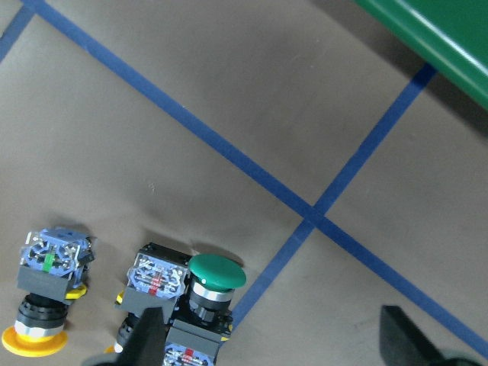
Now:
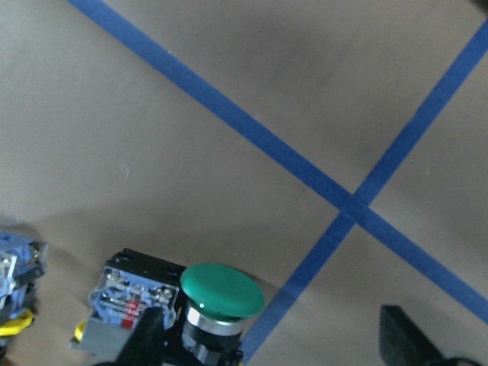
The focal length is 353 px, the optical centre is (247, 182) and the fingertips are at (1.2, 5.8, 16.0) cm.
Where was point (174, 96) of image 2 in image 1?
[186, 136]
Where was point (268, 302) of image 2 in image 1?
[252, 282]
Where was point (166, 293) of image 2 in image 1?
[179, 272]
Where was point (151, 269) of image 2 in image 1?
[169, 256]
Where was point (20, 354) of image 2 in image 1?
[76, 316]
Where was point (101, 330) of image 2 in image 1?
[135, 296]
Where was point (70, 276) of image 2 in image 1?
[112, 261]
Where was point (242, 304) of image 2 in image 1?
[231, 280]
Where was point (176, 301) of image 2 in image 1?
[185, 278]
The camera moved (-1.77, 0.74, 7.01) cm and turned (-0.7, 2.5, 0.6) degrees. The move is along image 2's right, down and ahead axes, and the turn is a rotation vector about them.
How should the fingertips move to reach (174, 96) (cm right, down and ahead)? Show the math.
In image 1: (186, 136)
Lens distortion: small
With the camera's turn undone = (186, 136) rotated by (0.7, -2.5, -0.6) degrees = (169, 132)
Shift in y = 132 − 96 = 36 px
Pixels from centre = 132 − 182 = -50 px
Depth = (focal length × move down − pixels from centre × move ahead) ÷ shift = (353 × 0.74 − (-50) × 7.01) ÷ 36 = (261.22 − (-350.5)) ÷ 36 = 611.72 ÷ 36 = 17.0 cm
Right of the camera = (x − centre x) × depth ÷ focal length = (174 − 247) × 17.0 ÷ 353 = -3.5 cm
Down from the camera = (y − centre y) × depth ÷ focal length = (96 − 182) × 17.0 ÷ 353 = -4.1 cm
From the fingertips = (right, down, depth) − fingertips = (-3.5, -4.1, 17.0) − (1.2, 5.8, 16.0) = (-4.7, -9.9, 1.0) cm
Between the fingers? no
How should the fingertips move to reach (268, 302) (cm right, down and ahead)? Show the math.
In image 1: (252, 282)
Lens distortion: small
With the camera's turn undone = (252, 282) rotated by (0.7, -2.5, -0.6) degrees = (238, 277)
Shift in x = 238 − 268 = -30 px
Pixels from centre = 238 − 247 = -9 px
Depth = (focal length × move right − pixels from centre × move ahead) ÷ shift = (353 × (-1.77) − (-9) × 7.01) ÷ (-30) = (-624.81 − (-63.09)) ÷ (-30) = -561.72 ÷ (-30) = 18.7 cm
Right of the camera = (x − centre x) × depth ÷ focal length = (268 − 247) × 18.7 ÷ 353 = 1.1 cm
Down from the camera = (y − centre y) × depth ÷ focal length = (302 − 182) × 18.7 ÷ 353 = 6.4 cm
From the fingertips = (right, down, depth) − fingertips = (1.1, 6.4, 18.7) − (1.2, 5.8, 16.0) = (-0.1, 0.6, 2.7) cm
Between the fingers? no
